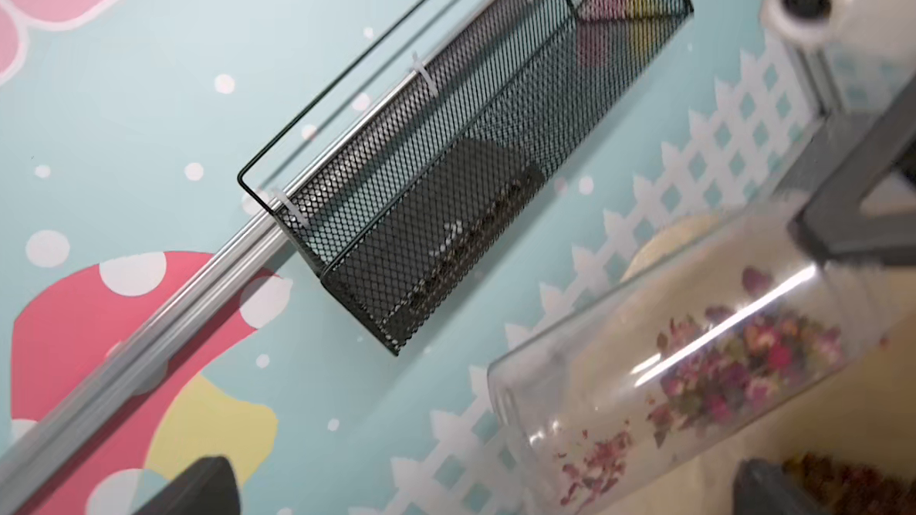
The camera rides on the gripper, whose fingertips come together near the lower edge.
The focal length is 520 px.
the jar at (736, 323) left or right of hand	right
the jar at (736, 323) along-axis offset from fingertips	5.7 cm
